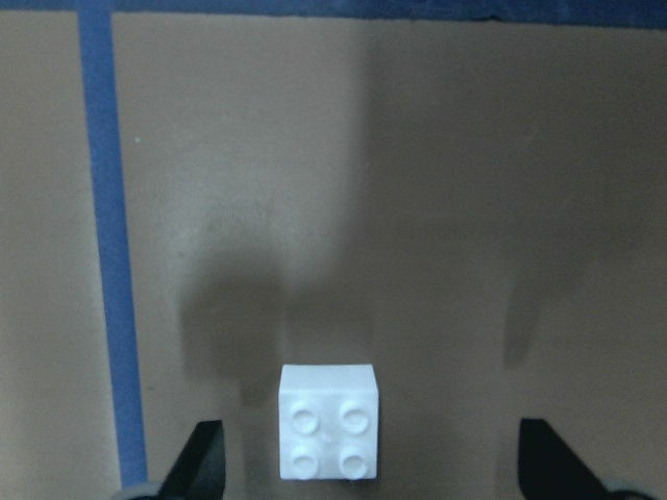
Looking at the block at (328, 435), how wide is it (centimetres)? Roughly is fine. Probably around 3 cm.
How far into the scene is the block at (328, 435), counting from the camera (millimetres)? That's 163 mm.
